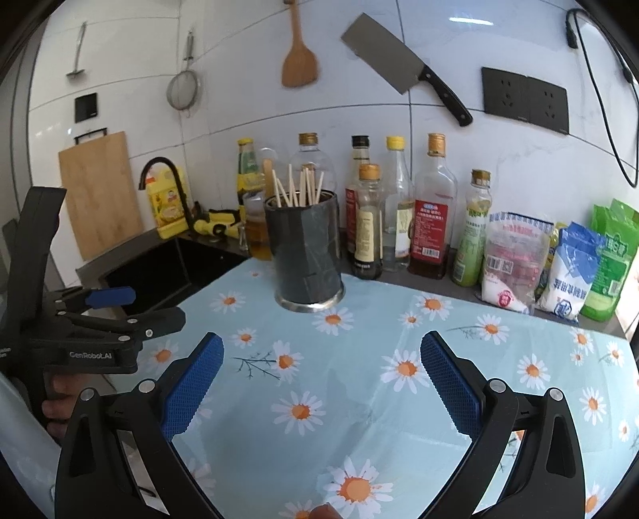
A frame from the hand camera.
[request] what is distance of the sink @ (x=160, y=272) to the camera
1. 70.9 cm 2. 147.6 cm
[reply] 1
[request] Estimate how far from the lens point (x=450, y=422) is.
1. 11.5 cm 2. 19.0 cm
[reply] 2
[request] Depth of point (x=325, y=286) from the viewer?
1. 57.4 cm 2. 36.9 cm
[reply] 2
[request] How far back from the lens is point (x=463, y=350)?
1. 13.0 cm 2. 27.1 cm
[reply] 2
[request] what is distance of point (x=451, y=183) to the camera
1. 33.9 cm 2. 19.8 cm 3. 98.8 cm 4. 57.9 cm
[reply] 1
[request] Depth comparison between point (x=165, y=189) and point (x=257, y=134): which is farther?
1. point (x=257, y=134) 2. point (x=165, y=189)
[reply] 2
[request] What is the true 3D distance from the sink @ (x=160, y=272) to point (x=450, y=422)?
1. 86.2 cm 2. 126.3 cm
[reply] 1
